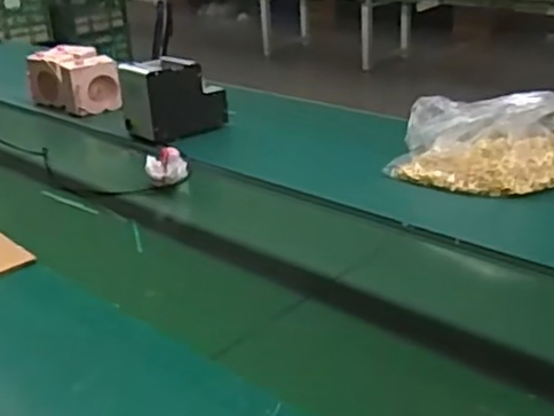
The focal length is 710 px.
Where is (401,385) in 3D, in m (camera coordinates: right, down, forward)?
(0.127, 0.181, 0.720)

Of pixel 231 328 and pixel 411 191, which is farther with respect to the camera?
pixel 411 191

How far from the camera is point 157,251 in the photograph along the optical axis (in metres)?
1.021

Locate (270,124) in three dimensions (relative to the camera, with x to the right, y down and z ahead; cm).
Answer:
(-1.3, -17.1, 144.9)

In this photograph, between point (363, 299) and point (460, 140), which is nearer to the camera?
point (363, 299)

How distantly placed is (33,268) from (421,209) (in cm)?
59.9

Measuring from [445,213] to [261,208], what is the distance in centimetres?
30.1

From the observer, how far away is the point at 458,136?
1.186 meters

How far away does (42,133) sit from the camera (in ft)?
5.601

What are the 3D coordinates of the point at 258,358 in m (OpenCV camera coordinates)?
(-0.020, 0.162, 0.765)

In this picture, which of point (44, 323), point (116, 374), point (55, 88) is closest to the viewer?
point (116, 374)

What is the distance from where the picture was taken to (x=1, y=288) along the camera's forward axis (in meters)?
0.926

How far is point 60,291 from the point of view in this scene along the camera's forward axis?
36.01 inches

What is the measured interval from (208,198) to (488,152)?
18.94 inches

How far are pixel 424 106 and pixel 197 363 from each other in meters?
0.652

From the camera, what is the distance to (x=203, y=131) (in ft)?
4.856

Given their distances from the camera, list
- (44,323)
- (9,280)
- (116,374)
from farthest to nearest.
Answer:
(9,280)
(44,323)
(116,374)

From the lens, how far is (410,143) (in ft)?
3.916

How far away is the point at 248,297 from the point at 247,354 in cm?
12.7

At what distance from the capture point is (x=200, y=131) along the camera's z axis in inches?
57.88

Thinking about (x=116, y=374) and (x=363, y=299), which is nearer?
(x=116, y=374)

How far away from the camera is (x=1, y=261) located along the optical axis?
38.49 inches

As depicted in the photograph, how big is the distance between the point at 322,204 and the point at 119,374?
497 mm
